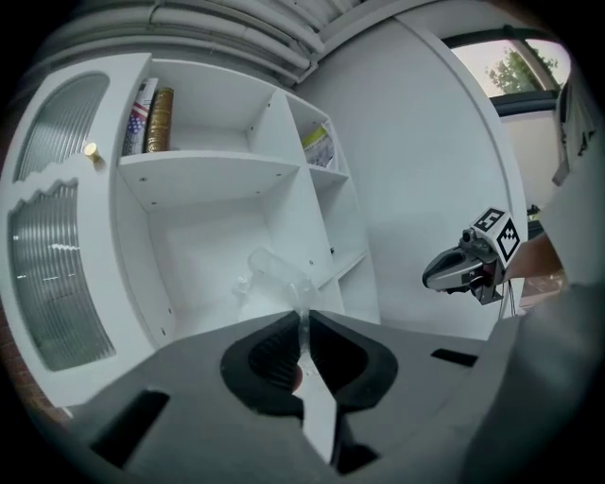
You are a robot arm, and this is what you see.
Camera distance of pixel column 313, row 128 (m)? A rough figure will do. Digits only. 0.57
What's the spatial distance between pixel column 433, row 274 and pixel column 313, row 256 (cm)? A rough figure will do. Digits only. 29
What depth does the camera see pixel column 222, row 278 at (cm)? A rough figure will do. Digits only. 40
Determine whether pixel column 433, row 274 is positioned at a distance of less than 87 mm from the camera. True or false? false
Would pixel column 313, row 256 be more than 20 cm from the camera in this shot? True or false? true
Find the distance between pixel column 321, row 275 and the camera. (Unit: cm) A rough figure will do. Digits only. 39
